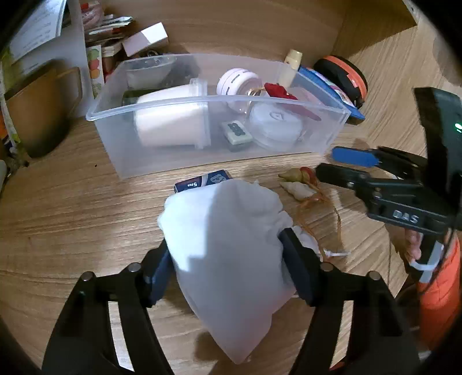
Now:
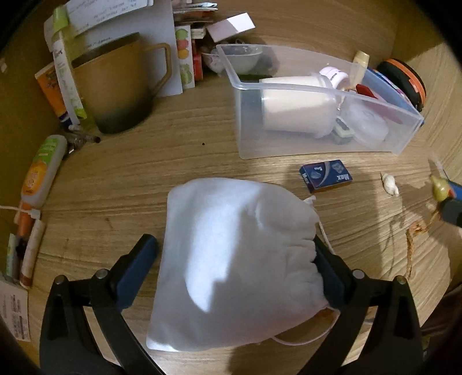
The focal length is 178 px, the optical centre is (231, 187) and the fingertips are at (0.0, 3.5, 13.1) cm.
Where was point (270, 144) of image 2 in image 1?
[151, 161]
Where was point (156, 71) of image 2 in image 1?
[70, 95]
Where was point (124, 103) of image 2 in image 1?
[42, 131]
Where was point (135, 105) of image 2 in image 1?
[50, 132]
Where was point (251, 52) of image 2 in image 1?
[161, 63]
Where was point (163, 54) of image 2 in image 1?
[75, 78]
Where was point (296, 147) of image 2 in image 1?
[179, 161]
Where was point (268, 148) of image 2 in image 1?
[147, 166]
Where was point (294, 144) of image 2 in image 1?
[177, 158]
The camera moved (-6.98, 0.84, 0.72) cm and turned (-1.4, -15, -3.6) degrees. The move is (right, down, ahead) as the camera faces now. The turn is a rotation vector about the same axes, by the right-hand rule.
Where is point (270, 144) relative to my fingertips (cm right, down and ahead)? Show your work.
Match in image 1: (151, 161)
Lens distortion: too large to triangulate
Depth by eye ≈ 14.5 cm
Right of the camera ≈ 3.4 cm
Down from the camera ≈ -3.6 cm
Offset = (right, down, depth) - fingertips = (3.4, -3.6, 14.5) - (0.0, 3.5, 13.1) = (3.4, -7.1, 1.4) cm
If I closed now, would that point be between the fingertips? no
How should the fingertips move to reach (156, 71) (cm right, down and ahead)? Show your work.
Match in image 1: (70, 95)
Lens distortion: too large to triangulate
Depth by eye ≈ 18.5 cm
Right of the camera ≈ -9.9 cm
Down from the camera ≈ -15.4 cm
Offset = (right, down, depth) - fingertips = (-9.9, -15.4, 18.5) - (0.0, 3.5, 13.1) = (-9.9, -18.9, 5.4) cm
If I closed now, would that point be between the fingertips? no
